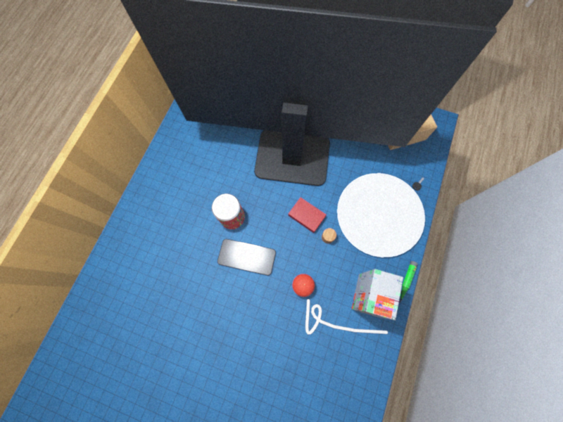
If you measured from the camera, would the spot at pixel column 540, row 203 or the box @ column 378, row 294 be closer? -> box @ column 378, row 294
What distance separates the plate @ column 381, row 215 from the camera in inches? Digits only. -> 35.3
Could you estimate how far the spot at pixel column 243, row 136 is from the camera in inches? Digits only. -> 38.4
Depth reading at the spot at pixel column 192, row 46 in inches? Digits only. -> 22.1
By what amount is the spot at pixel column 440, row 203 deeper than the spot at pixel column 419, row 98 in inches? Digits only. -> 39.2
Compute the depth of the spot at pixel column 385, row 255 in camera coordinates. Answer in inches. Digits only. -> 33.6
